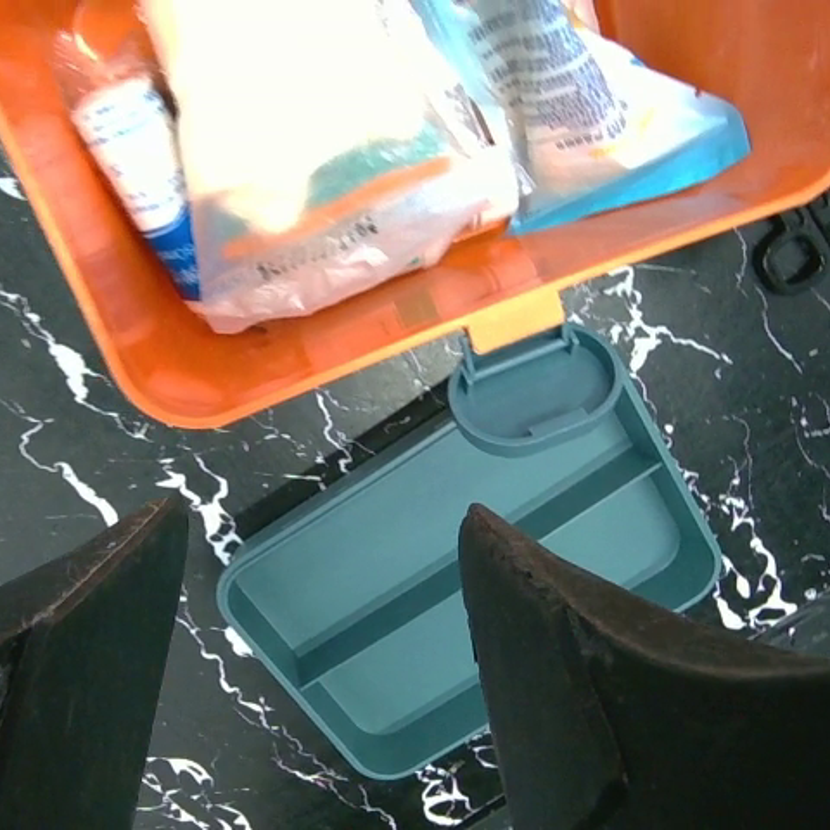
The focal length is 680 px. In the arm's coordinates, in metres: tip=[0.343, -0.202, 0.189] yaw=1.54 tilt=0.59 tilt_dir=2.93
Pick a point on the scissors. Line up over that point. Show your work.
Scissors: at (798, 232)
Going straight down, the gripper lands at: (282, 352)
Offset right in the image ~ 0.240 m
Offset up in the image ~ 0.053 m
Image right, in the arm's axes = (cos(yaw), sin(yaw)) = (cos(1.54), sin(1.54)) = (0.031, 1.000)
Image up, in the arm's axes = (-sin(yaw), cos(yaw)) = (-1.000, 0.031)
Move = offset right * image right + offset up * image up = 0.240 * (0.031, 1.000) + 0.053 * (-1.000, 0.031) = (-0.046, 0.242) m
Target = tip + move = (0.343, -0.202) + (-0.046, 0.242) = (0.297, 0.040) m
Length of the move = sqrt((-0.046)**2 + 0.242**2) = 0.246 m
Lined up already (within 0.02 m)? 0.246 >= 0.02, so no
